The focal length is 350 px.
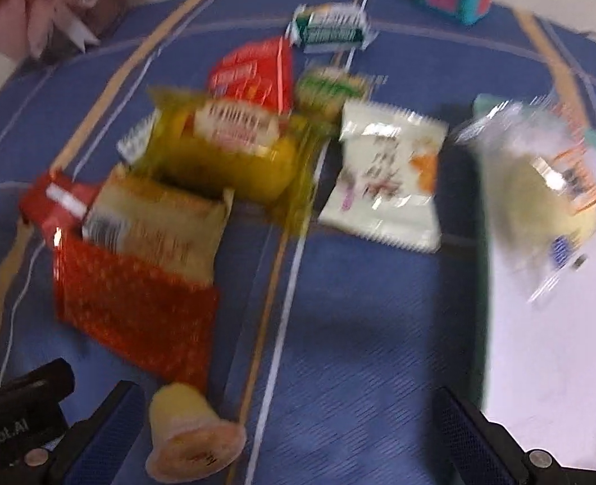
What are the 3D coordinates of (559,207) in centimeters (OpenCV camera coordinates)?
(12.5, -2.1, 13.0)

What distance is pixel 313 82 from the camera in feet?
0.715

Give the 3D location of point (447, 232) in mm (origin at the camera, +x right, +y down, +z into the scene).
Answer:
(83, -7, 179)

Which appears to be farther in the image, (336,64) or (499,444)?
(336,64)

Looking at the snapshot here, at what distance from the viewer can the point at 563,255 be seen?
0.136m

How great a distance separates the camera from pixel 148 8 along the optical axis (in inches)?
16.05

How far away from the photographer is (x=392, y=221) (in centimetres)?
17.1

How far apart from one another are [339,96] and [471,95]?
109mm

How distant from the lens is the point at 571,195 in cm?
12.6

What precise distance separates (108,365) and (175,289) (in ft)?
0.235

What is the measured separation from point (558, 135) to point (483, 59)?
0.162 meters

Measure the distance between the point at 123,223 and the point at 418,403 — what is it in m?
0.172

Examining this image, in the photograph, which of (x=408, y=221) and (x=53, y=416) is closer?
(x=53, y=416)

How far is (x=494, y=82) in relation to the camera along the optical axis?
0.759 ft

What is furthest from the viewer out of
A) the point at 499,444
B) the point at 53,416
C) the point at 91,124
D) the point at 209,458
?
the point at 91,124

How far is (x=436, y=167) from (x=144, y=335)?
180 millimetres

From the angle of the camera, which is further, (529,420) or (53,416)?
(529,420)

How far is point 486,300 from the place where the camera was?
13.8cm

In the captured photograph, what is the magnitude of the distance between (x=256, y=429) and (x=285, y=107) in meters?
0.169

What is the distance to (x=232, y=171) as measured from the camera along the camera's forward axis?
166mm

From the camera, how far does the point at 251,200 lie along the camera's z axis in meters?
0.188

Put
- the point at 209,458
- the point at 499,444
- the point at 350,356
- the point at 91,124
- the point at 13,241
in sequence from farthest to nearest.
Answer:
the point at 91,124
the point at 13,241
the point at 350,356
the point at 209,458
the point at 499,444

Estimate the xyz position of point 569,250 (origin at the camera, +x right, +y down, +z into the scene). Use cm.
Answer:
(13.6, -0.1, 13.5)
